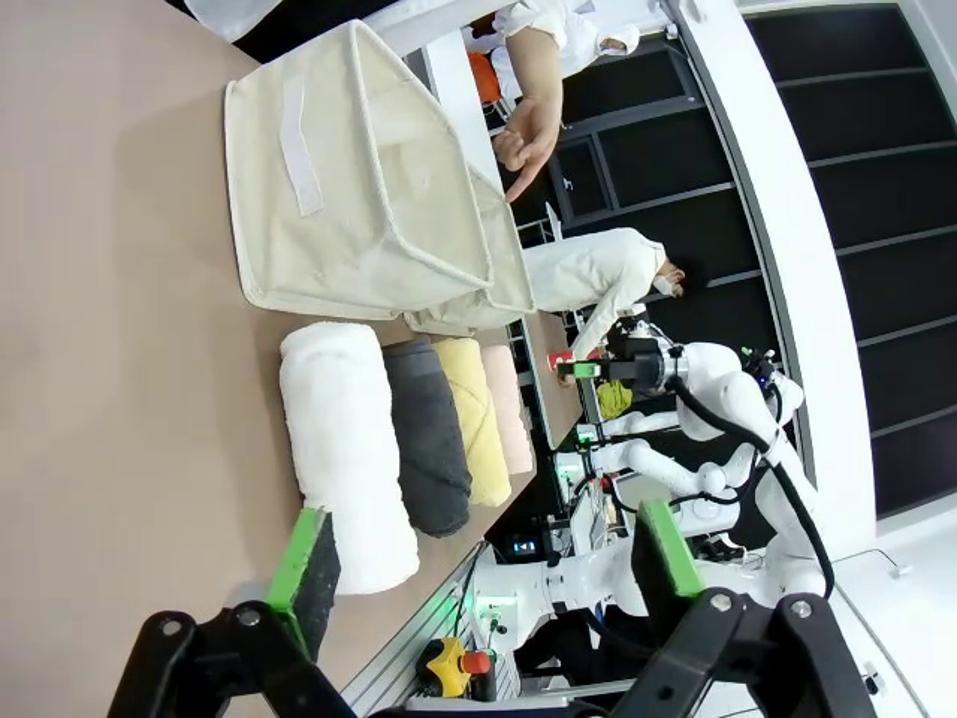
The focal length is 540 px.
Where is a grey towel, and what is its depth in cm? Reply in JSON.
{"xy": [434, 474], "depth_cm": 53.8}
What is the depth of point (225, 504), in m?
0.328
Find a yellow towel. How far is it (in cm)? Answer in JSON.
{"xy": [459, 355], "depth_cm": 70.3}
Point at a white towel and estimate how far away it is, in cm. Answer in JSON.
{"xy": [337, 397], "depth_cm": 38.7}
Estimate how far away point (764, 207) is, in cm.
343.6
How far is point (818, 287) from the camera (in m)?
3.378
